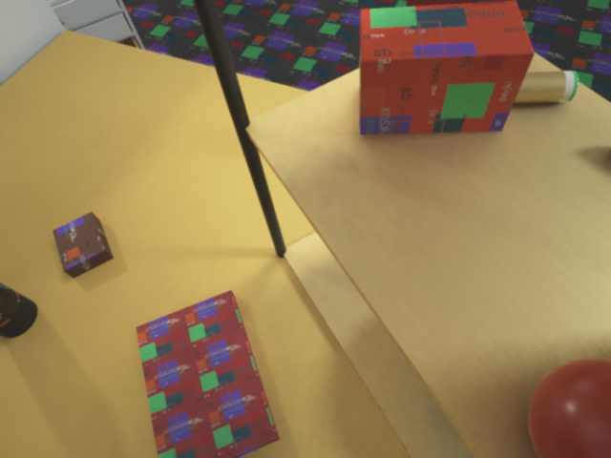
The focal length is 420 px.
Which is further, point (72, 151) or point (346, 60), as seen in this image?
point (346, 60)

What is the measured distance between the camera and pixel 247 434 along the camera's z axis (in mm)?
490

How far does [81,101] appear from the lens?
862mm

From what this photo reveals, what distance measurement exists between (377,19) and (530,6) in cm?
208.9

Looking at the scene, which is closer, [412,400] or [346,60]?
[412,400]

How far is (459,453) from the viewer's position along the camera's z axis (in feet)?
1.534

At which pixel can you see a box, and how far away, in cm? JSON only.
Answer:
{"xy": [441, 67], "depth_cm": 31.6}

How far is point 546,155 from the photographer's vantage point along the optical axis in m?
0.350

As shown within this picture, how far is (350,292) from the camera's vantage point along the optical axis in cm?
57.9

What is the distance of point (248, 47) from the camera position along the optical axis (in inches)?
78.88

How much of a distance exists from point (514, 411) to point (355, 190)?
19.2 centimetres

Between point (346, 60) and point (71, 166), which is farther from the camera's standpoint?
point (346, 60)

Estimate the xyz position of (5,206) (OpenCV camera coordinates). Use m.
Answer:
(-0.525, -0.039, 0.733)

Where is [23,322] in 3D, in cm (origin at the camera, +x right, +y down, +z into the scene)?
(-40.0, 13.3, 59.4)

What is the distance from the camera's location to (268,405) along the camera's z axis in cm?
51.5

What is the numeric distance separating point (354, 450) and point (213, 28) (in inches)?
18.12

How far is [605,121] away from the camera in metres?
0.363

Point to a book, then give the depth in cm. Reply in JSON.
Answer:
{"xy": [204, 383], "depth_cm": 52.5}

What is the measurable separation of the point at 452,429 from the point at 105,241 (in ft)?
1.825

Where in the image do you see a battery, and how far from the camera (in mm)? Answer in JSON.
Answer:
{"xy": [548, 87], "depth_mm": 361}
